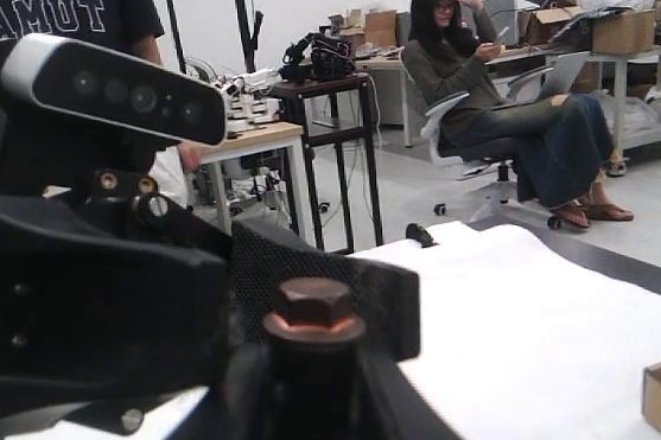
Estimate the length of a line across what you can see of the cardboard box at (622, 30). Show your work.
Real size ~ 19.4 cm
Edge pixels: (621, 14), (625, 54)
Size in the image = sqrt((625 - 621)**2 + (54 - 14)**2) = 40 px
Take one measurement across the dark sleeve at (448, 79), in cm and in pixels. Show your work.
Real size ~ 30.2 cm
Edge pixels: (406, 69), (474, 85)
Size in the image = sqrt((474 - 406)**2 + (85 - 69)**2) = 70 px
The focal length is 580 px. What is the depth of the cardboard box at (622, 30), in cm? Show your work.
Distance from the camera = focal length * real size / size in the image = 580 * 19.4 / 40 = 281.3 cm
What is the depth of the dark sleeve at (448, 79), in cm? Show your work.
Distance from the camera = focal length * real size / size in the image = 580 * 30.2 / 70 = 250.2 cm
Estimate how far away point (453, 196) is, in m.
3.246
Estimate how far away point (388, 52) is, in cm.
428.4
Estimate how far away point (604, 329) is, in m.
0.539
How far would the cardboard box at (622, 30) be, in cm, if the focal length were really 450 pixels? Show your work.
Distance from the camera = focal length * real size / size in the image = 450 * 19.4 / 40 = 218.2 cm
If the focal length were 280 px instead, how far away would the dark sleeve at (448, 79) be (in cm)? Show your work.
Distance from the camera = focal length * real size / size in the image = 280 * 30.2 / 70 = 120.8 cm
